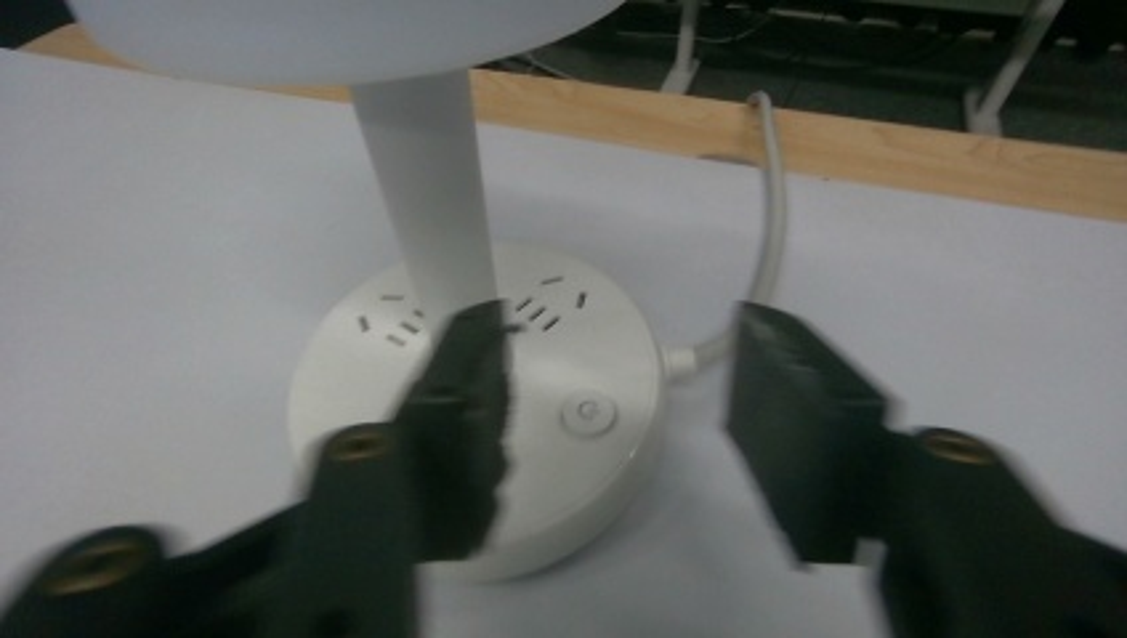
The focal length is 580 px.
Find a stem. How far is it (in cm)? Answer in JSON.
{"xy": [423, 187], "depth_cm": 12.1}
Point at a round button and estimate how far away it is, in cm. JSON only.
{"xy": [588, 413], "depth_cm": 16.7}
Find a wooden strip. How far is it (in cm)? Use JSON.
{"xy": [931, 152], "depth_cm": 33.3}
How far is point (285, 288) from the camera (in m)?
0.245
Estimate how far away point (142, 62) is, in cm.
7.4
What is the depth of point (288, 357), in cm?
22.1
